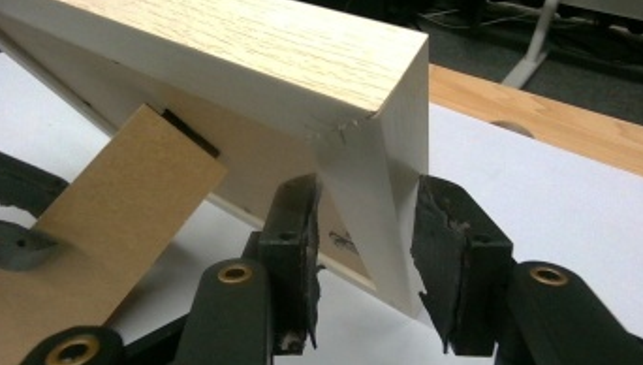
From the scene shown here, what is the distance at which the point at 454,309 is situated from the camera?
0.079 m

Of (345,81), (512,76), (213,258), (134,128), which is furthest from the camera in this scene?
(512,76)

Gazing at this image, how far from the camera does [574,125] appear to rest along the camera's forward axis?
388 millimetres

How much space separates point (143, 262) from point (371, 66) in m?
0.155

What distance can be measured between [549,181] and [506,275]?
0.906 feet

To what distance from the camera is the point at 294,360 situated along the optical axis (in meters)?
0.223

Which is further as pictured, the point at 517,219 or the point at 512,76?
the point at 512,76

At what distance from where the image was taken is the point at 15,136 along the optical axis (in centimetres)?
37.9

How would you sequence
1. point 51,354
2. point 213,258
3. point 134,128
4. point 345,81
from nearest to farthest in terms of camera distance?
point 51,354
point 345,81
point 134,128
point 213,258

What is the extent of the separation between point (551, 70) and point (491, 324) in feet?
5.798

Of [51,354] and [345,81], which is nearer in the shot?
[51,354]

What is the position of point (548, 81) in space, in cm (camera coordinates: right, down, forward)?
(84.3, -37.4, 151.0)

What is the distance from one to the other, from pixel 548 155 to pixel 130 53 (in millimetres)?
320

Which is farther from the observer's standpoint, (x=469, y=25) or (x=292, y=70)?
(x=469, y=25)

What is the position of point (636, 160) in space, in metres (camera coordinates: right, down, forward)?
(0.274, -0.019, 0.350)

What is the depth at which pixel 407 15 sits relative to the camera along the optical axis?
1.816m

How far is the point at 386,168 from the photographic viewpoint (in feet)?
0.282

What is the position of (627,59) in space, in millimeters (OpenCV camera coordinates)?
(1181, -476, 1563)

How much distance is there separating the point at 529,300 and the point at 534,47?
1726mm

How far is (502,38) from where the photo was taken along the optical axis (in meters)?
1.738

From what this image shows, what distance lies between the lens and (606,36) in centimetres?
165.6

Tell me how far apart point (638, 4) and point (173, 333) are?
5.803 feet

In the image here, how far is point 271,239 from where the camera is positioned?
0.243ft
